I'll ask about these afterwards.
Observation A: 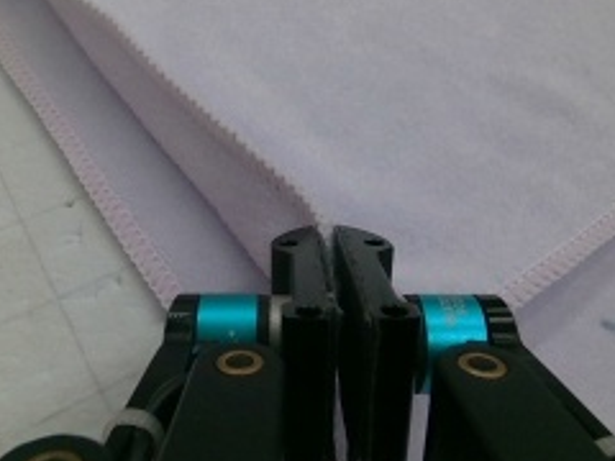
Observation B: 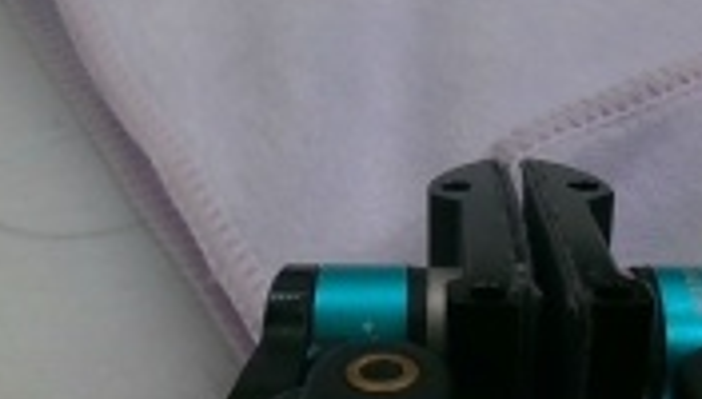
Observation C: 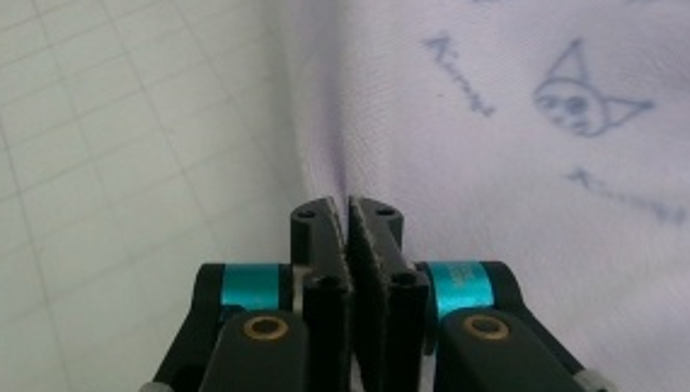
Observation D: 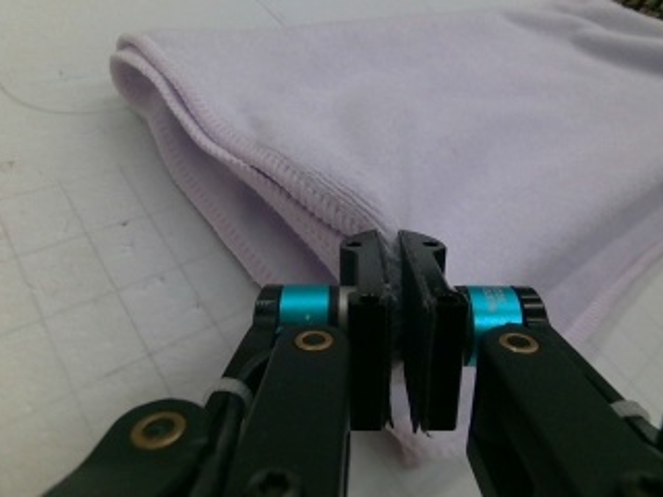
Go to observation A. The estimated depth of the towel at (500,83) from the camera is 185 mm.
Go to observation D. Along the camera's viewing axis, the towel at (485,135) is 209 mm out.
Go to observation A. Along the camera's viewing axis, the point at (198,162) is 135 mm out.
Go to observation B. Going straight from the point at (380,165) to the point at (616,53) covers 65 mm.
